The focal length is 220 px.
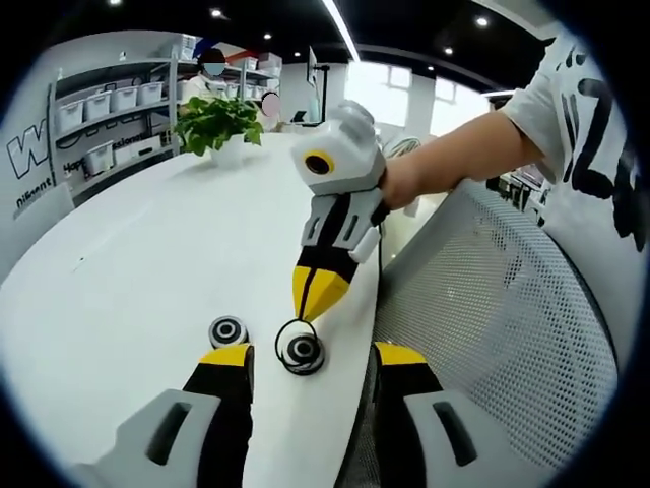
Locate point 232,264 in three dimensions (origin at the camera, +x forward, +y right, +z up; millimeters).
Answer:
(305, -134, -25)

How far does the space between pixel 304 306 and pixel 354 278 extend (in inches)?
5.51

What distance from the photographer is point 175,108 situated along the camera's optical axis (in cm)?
156.5

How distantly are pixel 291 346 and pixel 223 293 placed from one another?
4.92 inches

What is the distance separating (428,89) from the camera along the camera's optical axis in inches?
146.10

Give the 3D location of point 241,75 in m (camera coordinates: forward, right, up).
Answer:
(2.421, -1.267, 2.733)

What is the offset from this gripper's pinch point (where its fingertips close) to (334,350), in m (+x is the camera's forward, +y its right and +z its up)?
(0.096, 0.011, -0.050)

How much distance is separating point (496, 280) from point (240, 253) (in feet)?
1.117

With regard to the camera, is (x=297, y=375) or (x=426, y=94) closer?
(x=297, y=375)

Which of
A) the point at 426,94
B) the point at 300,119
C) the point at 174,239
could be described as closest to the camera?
the point at 174,239

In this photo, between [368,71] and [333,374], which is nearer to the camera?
[333,374]

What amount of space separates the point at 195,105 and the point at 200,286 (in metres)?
0.748

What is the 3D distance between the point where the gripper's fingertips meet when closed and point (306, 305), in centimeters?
6.3

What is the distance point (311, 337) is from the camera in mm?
204

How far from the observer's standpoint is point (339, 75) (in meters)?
4.103

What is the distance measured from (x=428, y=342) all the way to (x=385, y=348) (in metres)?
0.124

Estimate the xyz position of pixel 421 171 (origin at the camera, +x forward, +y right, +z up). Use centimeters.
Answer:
(22.9, 12.2, 9.3)

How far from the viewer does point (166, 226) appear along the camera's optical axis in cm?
38.0

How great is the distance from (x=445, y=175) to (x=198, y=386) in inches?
11.76

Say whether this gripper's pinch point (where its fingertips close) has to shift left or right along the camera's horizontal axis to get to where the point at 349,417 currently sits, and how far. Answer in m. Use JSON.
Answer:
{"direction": "right", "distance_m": 0.023}

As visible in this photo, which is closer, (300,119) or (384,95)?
(300,119)

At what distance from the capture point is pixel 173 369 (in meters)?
0.161

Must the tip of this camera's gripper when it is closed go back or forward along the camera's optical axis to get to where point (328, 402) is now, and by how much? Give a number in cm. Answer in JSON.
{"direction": "forward", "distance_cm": 4.8}

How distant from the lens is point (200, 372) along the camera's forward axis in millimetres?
72

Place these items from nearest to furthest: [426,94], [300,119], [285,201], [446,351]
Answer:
[446,351] < [285,201] < [300,119] < [426,94]

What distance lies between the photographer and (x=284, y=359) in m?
0.185

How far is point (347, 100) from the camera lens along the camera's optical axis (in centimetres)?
16.2
